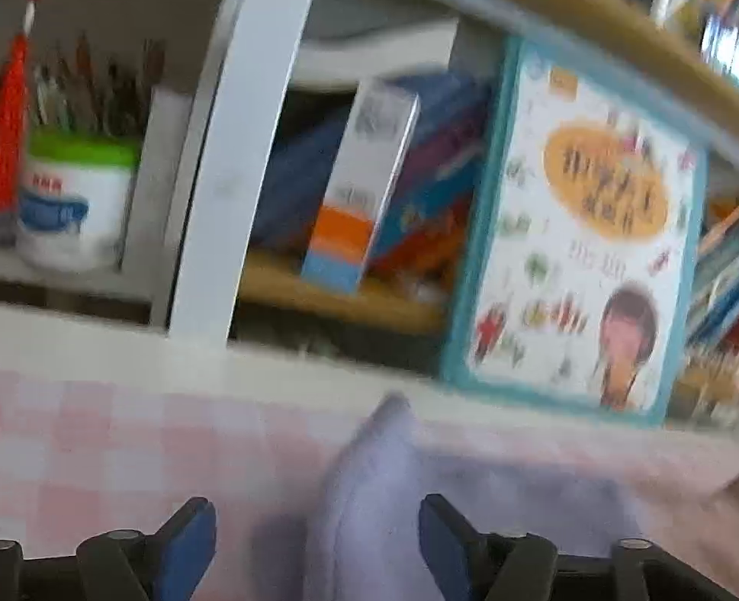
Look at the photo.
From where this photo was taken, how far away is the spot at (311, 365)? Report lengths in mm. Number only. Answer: 376
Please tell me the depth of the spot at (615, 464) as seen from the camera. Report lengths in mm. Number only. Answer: 376
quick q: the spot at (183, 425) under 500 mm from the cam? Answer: yes
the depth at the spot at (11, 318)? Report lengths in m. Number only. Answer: 0.306
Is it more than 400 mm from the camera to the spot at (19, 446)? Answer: no
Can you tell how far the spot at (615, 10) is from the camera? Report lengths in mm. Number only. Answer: 374
